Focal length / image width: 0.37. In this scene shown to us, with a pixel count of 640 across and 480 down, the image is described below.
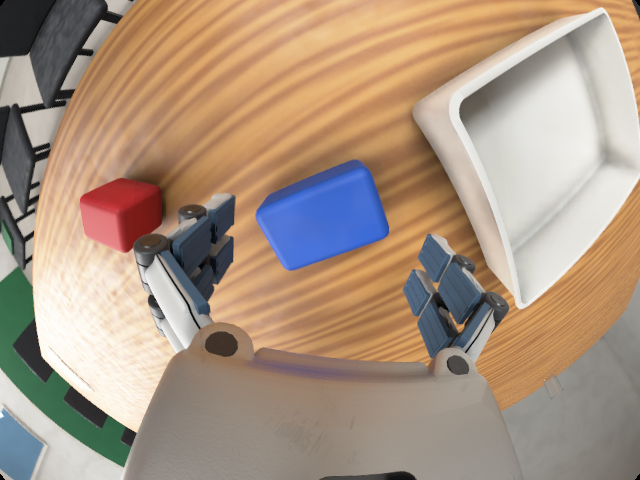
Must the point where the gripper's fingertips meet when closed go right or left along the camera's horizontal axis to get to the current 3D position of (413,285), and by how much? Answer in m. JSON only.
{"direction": "right", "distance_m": 0.057}

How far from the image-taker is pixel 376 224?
17.6 centimetres

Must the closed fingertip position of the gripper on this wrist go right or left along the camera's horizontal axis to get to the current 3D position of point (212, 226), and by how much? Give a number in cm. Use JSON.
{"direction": "left", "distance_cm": 5.9}

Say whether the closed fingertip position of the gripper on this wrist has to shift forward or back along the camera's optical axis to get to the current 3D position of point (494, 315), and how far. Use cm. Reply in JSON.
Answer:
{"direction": "back", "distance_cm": 6.8}

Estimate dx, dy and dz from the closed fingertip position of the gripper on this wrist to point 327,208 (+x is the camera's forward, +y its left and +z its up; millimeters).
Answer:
(22, 0, 27)

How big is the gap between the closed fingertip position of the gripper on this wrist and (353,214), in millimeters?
39

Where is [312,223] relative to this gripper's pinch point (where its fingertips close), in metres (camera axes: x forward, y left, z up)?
(0.028, 0.011, 0.017)

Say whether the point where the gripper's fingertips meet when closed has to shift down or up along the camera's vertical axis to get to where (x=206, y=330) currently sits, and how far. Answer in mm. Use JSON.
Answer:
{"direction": "down", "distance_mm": 17}

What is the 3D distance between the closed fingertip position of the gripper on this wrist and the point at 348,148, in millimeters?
100

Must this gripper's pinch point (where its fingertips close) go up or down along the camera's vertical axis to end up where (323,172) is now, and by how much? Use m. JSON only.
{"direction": "up", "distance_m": 0.061}

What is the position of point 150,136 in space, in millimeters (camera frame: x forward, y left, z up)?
(188, 176, 107)

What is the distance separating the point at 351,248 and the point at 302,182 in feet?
0.22

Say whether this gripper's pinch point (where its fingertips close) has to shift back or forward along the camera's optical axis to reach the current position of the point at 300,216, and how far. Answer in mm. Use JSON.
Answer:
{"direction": "forward", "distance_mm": 26}

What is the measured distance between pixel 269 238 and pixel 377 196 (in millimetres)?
89

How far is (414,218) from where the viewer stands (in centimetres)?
22.6

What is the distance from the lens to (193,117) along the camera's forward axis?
182mm

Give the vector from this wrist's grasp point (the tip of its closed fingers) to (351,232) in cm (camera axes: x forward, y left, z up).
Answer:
(3.1, -1.9, 1.0)

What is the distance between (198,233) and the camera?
9.2cm

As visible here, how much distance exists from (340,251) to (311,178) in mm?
64

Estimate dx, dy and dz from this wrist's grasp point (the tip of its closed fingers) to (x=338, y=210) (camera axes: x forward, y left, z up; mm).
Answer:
(23, -8, 26)
